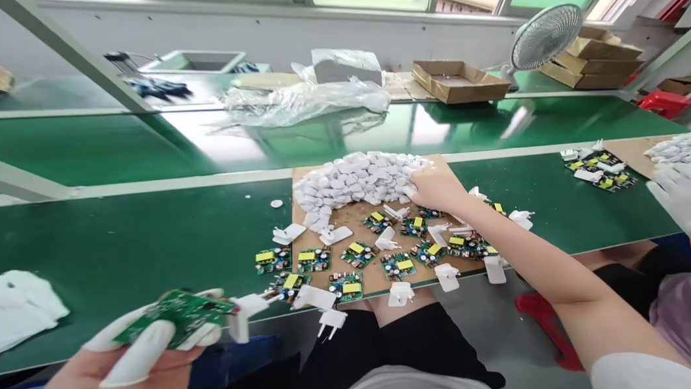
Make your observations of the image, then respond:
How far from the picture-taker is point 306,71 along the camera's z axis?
99.6 centimetres

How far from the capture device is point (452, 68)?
0.903m

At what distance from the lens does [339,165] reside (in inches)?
16.22

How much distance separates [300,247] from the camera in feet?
1.270

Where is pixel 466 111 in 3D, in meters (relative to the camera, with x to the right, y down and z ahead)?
(0.500, -0.457, 0.788)

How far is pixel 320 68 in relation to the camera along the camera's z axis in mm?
804

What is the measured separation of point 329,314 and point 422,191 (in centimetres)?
26.7

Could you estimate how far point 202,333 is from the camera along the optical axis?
19.6 cm

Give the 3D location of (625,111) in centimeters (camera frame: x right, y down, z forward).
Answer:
(138.9, -56.4, 76.0)

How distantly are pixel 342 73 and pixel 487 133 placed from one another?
0.824 meters

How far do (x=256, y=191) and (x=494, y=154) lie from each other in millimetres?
606

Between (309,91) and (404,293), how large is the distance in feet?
2.764

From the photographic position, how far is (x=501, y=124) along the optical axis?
35.65 inches

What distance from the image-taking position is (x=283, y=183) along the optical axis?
523 millimetres

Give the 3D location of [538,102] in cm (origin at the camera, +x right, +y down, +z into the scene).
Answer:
(105.9, -68.5, 96.6)

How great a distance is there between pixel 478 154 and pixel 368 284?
49.8 cm

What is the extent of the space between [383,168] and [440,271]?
257 mm

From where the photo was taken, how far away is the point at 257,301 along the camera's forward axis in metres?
0.228
